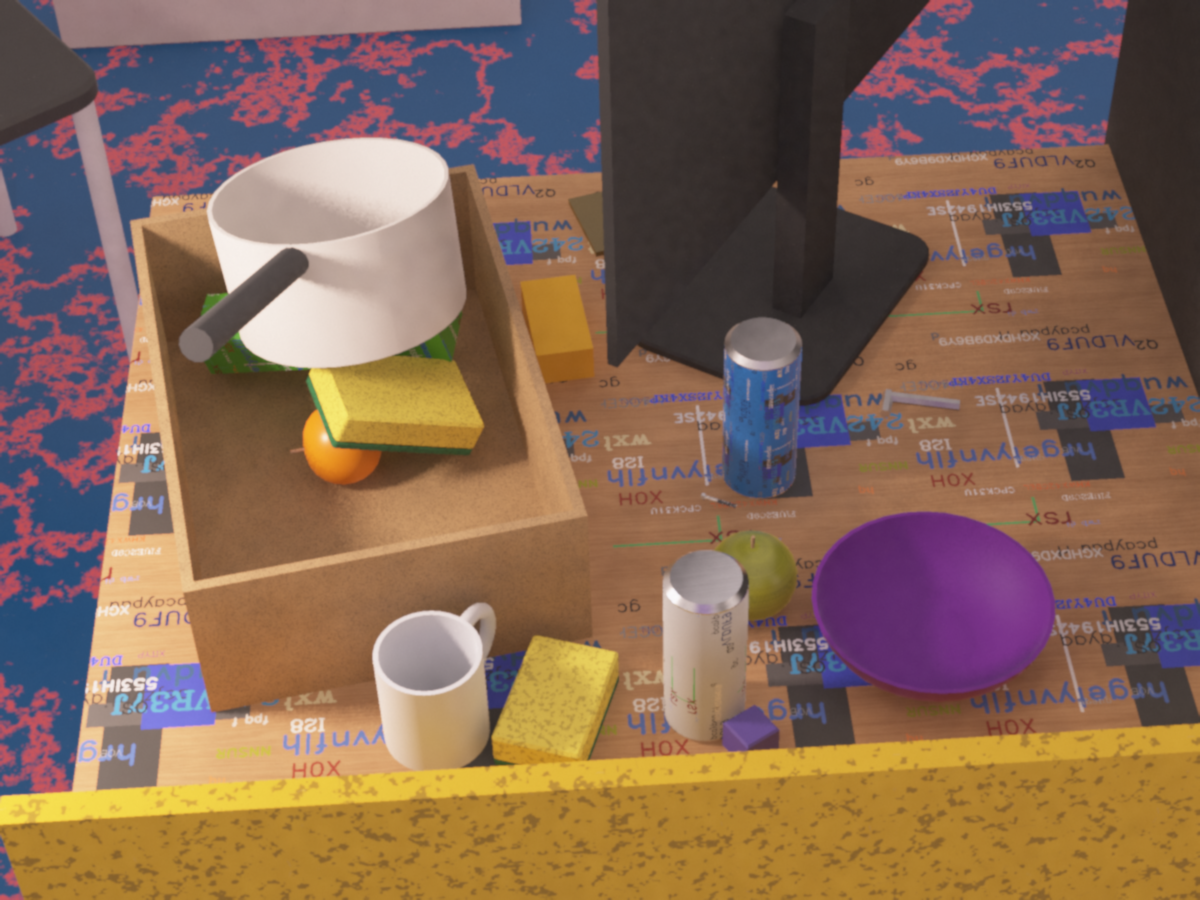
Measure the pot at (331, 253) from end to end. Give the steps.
Physical span: about 16.4 cm
Edges: (222, 269), (457, 236)
Span in the image = sqrt((457 - 222)^2 + (269 - 236)^2) = 237 px
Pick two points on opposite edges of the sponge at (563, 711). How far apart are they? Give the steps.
Physical span: about 6.2 cm
Edges: (511, 692), (601, 725)
Span in the image = sqrt((601 - 511)^2 + (725 - 692)^2) = 96 px
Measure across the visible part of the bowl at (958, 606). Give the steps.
Physical span: about 15.8 cm
Edges: (813, 606), (1054, 606)
Span in the image = 1054 - 813 = 241 px
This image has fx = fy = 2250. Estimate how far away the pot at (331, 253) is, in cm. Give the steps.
Distance = focal length * physical span / span in the image = 2250 * 16.4 / 237 = 155.7 cm
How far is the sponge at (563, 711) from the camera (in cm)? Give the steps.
Distance = focal length * physical span / span in the image = 2250 * 6.2 / 96 = 145.3 cm
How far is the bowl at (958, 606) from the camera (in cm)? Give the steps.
Distance = focal length * physical span / span in the image = 2250 * 15.8 / 241 = 147.5 cm
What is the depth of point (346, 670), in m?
1.495
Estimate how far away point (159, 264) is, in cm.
169.7
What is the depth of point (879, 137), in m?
3.250
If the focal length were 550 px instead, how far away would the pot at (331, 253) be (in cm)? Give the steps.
Distance = focal length * physical span / span in the image = 550 * 16.4 / 237 = 38.1 cm
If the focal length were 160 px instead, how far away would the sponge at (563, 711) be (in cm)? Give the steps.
Distance = focal length * physical span / span in the image = 160 * 6.2 / 96 = 10.3 cm
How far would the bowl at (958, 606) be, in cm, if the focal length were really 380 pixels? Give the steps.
Distance = focal length * physical span / span in the image = 380 * 15.8 / 241 = 24.9 cm
